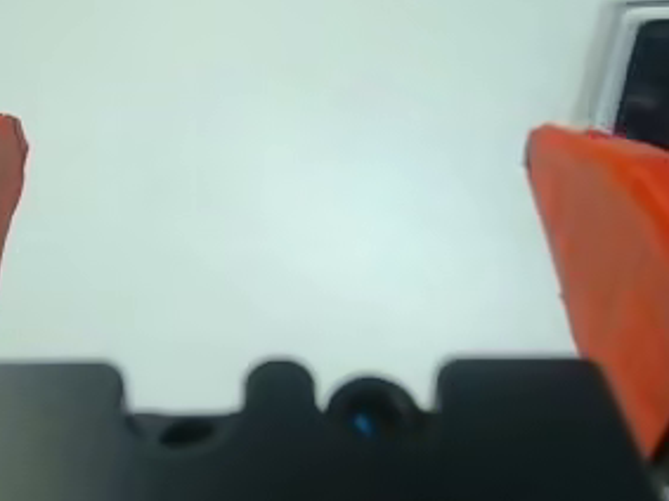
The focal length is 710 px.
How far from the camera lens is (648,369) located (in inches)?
3.62

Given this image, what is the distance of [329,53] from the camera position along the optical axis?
39.9 centimetres

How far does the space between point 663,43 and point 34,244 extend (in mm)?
331

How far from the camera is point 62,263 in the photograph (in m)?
0.38

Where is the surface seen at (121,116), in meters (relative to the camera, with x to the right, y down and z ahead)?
(-0.136, -0.085, 0.442)

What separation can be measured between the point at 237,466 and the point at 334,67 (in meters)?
0.36

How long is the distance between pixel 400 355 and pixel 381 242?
55mm

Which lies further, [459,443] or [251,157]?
[251,157]

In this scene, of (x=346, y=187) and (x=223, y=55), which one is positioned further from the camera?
(x=223, y=55)

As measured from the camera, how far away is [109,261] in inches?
14.38

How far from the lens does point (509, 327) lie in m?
0.26

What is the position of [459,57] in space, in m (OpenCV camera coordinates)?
(0.063, -0.097, 0.358)

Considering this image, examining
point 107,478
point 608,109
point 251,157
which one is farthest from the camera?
point 251,157

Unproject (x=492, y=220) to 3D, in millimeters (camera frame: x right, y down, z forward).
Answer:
(64, -12, 293)

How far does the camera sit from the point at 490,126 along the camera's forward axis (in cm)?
32.3

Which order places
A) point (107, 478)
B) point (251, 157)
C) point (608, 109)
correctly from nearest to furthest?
1. point (107, 478)
2. point (608, 109)
3. point (251, 157)

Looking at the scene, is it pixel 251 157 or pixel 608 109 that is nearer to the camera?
pixel 608 109

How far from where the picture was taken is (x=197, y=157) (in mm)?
388

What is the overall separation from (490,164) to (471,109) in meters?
0.04

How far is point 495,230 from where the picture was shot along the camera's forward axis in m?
0.29

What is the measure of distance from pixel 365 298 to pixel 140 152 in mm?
190

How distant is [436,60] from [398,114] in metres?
0.04

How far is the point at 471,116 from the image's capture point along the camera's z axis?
0.33 m
